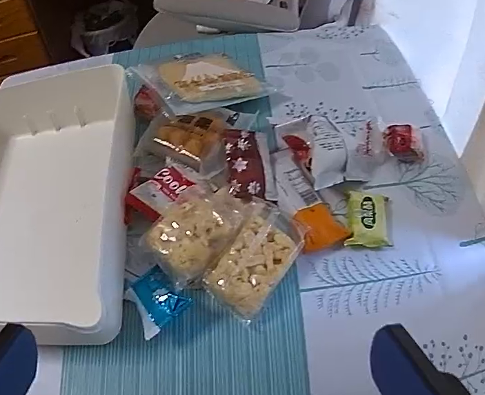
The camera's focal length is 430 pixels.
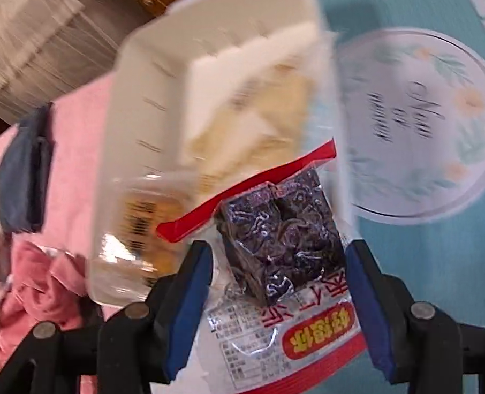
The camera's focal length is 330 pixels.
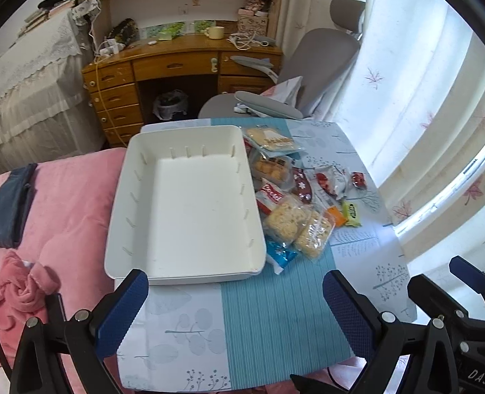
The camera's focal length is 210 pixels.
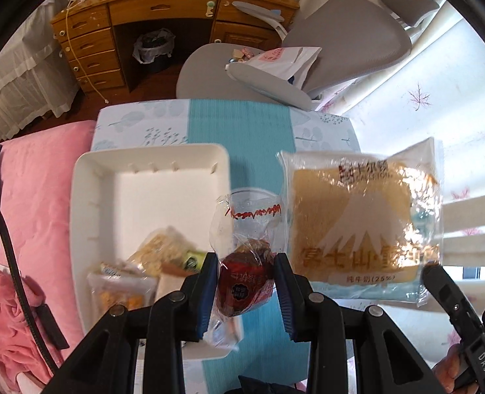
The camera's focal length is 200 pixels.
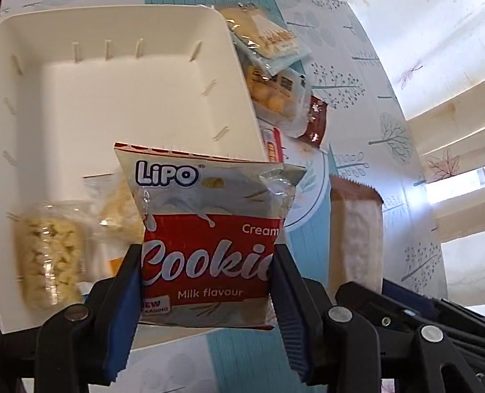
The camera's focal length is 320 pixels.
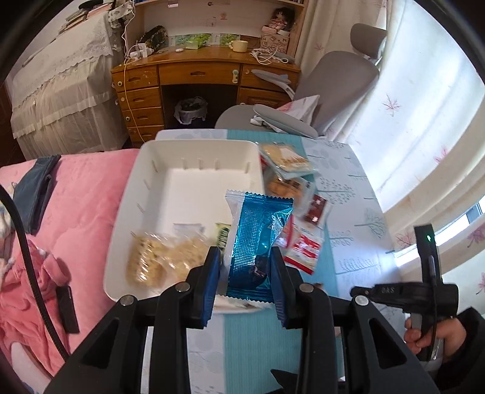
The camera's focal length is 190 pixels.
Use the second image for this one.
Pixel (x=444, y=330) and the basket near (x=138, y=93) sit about 406 mm from each other.
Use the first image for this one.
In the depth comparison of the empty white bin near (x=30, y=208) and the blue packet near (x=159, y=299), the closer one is the blue packet.
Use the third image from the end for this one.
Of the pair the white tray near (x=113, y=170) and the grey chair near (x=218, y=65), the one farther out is the grey chair.
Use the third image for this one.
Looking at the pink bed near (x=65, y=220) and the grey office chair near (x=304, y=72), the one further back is the grey office chair.
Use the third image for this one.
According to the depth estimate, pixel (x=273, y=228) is 374 mm from the camera.
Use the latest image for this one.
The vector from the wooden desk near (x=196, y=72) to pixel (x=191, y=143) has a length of 833 mm.
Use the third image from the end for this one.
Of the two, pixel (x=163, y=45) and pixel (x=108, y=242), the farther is pixel (x=163, y=45).
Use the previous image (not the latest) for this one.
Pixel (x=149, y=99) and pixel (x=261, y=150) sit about 155 mm from each other.
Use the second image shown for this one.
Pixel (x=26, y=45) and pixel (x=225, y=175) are 1676 mm apart.
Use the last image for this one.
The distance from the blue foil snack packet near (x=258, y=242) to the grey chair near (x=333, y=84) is 787 mm.
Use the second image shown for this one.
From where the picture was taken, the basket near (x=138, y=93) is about 387 mm away.
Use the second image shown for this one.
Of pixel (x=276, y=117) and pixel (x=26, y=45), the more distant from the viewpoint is pixel (x=26, y=45).
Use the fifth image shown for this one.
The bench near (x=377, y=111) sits 524 mm from the camera.
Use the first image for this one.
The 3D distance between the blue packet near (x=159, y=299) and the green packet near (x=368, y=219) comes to 224 mm.
